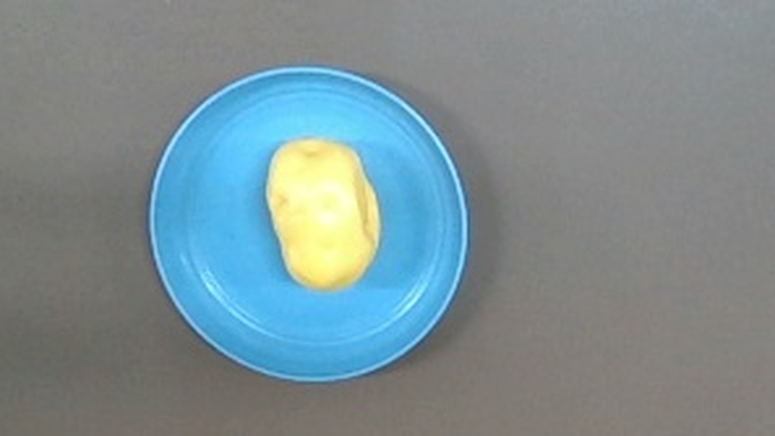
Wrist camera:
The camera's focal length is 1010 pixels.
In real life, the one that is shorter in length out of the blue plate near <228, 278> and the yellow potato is the yellow potato.
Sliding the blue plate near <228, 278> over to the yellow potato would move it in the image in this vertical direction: up.
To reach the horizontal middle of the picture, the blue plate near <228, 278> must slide right.
